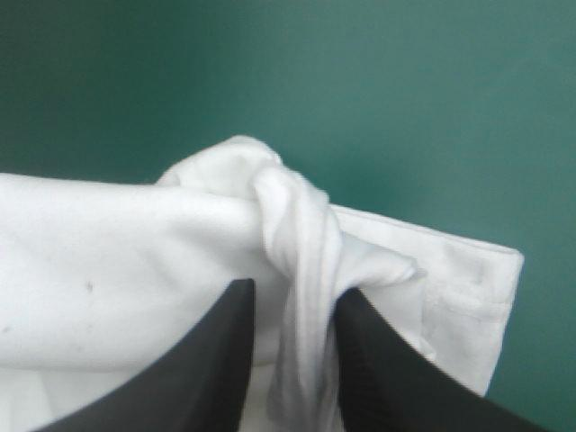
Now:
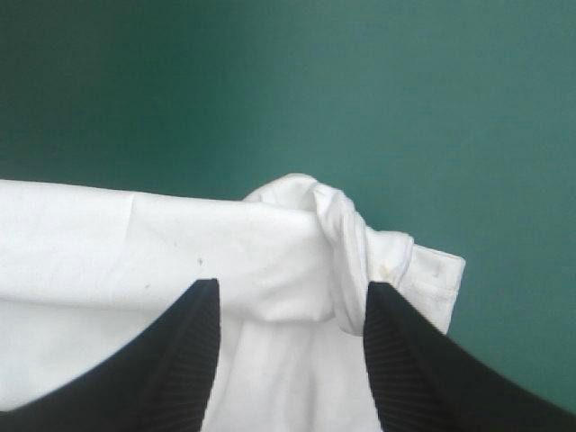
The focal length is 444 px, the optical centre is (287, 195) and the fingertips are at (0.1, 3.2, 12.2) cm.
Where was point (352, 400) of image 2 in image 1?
out of view
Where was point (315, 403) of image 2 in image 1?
out of view
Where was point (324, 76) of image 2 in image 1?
out of view
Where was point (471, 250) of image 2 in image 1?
[531, 243]
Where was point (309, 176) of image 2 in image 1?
[260, 145]
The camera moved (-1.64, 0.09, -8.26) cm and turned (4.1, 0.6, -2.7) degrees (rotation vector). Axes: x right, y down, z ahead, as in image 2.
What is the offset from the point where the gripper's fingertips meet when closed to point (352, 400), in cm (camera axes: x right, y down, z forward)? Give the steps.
Same point in image 1: out of view, so can't triangulate
Estimated depth ~ 22.5 cm
Right of the camera = (x - centre x) * depth / focal length = (352 - 287) * 22.5 / 444 = 3.3 cm
Down from the camera = (y - centre y) * depth / focal length = (400 - 195) * 22.5 / 444 = 10.4 cm
Offset = (right, down, depth) - fingertips = (3.3, 10.4, 22.5) - (0.1, 3.2, 12.2) = (3.2, 7.2, 10.3) cm
Between the fingers? no
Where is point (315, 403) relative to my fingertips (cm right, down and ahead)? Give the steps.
Same point in image 1: out of view, so can't triangulate
Estimated depth ~ 22.7 cm
Right of the camera = (x - centre x) * depth / focal length = (315 - 287) * 22.7 / 444 = 1.4 cm
Down from the camera = (y - centre y) * depth / focal length = (403 - 195) * 22.7 / 444 = 10.6 cm
Offset = (right, down, depth) - fingertips = (1.4, 10.6, 22.7) - (0.1, 3.2, 12.2) = (1.3, 7.4, 10.5) cm
Between the fingers? no
